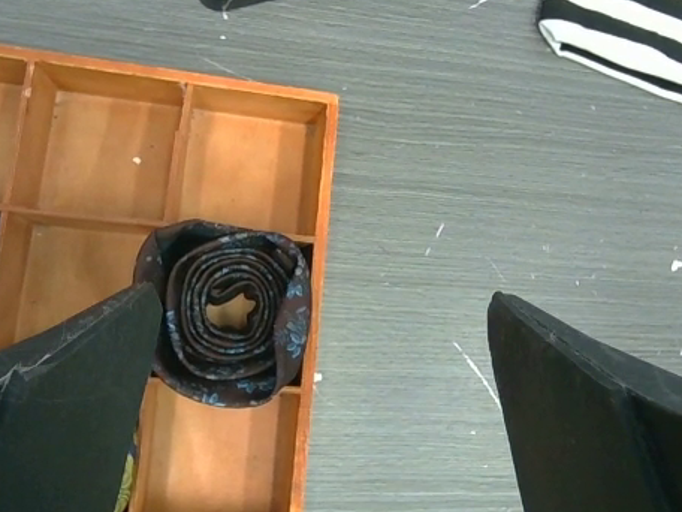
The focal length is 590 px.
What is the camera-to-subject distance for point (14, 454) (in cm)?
8.1

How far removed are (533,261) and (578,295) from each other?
0.134ft

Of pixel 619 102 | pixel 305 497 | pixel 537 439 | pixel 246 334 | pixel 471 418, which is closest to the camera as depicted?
pixel 537 439

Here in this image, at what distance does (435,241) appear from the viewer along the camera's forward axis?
0.40 meters

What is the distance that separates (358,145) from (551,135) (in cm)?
14.4

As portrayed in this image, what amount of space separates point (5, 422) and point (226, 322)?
0.28 meters

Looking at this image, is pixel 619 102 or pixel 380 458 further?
pixel 619 102

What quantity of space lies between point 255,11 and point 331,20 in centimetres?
5.2

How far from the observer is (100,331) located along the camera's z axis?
11.1 cm

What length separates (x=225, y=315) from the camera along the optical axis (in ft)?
1.17

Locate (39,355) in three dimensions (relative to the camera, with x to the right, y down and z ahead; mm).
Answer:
(-49, 16, 94)

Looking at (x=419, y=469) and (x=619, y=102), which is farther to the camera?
(x=619, y=102)

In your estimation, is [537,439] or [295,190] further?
[295,190]

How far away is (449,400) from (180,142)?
0.770 feet

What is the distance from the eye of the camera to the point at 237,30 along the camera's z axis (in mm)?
383

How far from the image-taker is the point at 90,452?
10.7 centimetres

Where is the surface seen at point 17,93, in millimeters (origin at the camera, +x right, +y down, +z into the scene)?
(-199, -99, 349)

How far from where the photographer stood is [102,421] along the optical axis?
11.3cm

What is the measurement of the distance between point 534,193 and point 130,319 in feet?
1.13

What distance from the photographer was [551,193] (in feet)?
1.37

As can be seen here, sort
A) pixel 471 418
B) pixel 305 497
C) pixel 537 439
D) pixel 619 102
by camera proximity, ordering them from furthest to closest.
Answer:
1. pixel 619 102
2. pixel 471 418
3. pixel 305 497
4. pixel 537 439

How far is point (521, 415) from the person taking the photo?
0.12 metres

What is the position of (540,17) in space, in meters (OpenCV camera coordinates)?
(0.146, -0.174, 0.421)
